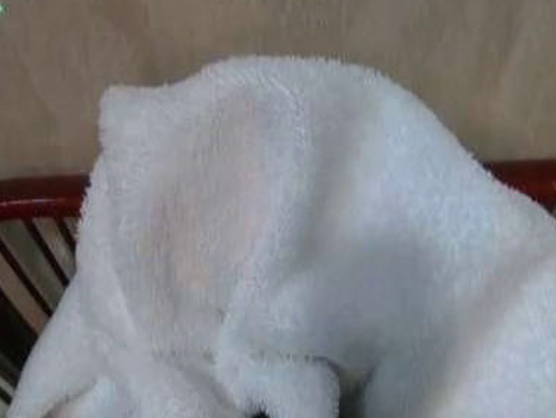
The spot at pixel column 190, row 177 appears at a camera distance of 7.2 inches.
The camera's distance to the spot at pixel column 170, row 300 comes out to 7.6 inches.
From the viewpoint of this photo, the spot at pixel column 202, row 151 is 7.0 inches away.
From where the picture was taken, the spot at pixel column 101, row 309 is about 7.7 inches away.
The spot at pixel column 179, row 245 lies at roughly 7.5 inches from the camera.
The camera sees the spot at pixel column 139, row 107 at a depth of 7.2 inches.
